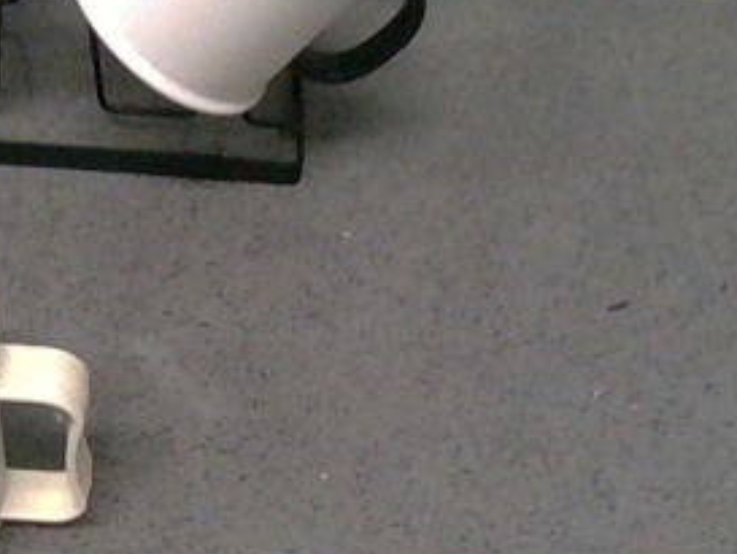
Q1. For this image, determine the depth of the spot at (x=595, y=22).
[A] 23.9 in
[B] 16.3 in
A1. A

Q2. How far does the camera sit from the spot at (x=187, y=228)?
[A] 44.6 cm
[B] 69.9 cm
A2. A

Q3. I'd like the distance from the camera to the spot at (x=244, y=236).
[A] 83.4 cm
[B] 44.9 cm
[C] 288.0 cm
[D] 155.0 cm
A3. B

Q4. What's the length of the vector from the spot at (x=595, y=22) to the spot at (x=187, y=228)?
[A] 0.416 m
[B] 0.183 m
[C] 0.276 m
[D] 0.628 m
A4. C

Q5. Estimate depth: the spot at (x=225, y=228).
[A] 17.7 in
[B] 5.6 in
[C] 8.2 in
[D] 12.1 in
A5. A

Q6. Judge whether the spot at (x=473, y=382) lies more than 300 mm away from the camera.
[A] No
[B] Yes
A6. B

